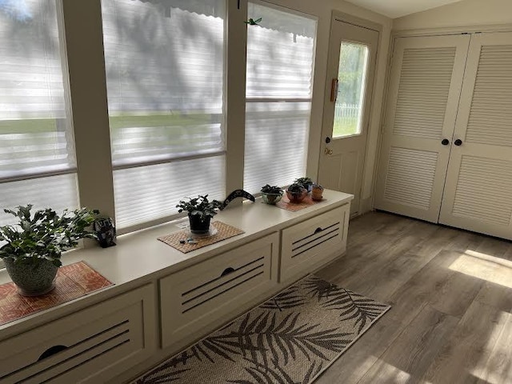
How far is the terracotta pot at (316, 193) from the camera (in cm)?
293.0
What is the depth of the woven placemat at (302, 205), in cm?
283.2
